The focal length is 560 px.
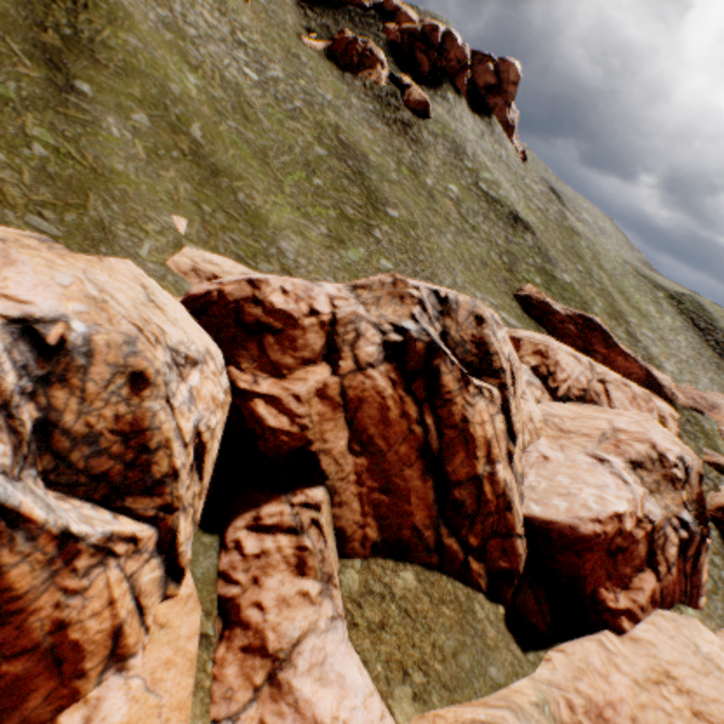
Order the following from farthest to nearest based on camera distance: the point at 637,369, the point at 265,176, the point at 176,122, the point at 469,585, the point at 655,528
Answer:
the point at 637,369 → the point at 265,176 → the point at 176,122 → the point at 655,528 → the point at 469,585

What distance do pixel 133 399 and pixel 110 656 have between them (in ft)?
19.8

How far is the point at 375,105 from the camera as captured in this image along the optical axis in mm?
55175

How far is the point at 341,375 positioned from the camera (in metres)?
20.4

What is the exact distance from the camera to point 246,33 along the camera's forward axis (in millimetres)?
46998

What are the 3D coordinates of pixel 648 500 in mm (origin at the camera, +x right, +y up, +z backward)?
(14291, -6876, -26763)

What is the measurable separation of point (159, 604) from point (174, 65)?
3150 cm

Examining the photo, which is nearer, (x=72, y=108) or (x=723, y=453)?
(x=72, y=108)

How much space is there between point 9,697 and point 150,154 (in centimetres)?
2438

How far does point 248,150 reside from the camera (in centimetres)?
3507

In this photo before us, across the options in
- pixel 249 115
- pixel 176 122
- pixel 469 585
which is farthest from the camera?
pixel 249 115

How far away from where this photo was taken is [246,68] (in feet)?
142

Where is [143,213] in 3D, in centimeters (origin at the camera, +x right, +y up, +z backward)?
(-967, 663, -2567)

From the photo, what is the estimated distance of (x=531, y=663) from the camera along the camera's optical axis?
21.1m

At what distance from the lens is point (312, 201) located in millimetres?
36602

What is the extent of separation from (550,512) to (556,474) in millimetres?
3315

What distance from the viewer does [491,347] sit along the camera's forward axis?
82.4ft

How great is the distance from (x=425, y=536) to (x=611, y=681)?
9.24m

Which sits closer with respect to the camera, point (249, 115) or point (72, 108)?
point (72, 108)

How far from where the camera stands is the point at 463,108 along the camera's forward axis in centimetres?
6548

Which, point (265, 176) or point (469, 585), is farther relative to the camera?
point (265, 176)

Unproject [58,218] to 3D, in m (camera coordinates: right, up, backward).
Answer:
(-11.69, 5.55, -22.45)

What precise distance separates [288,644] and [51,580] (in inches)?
269
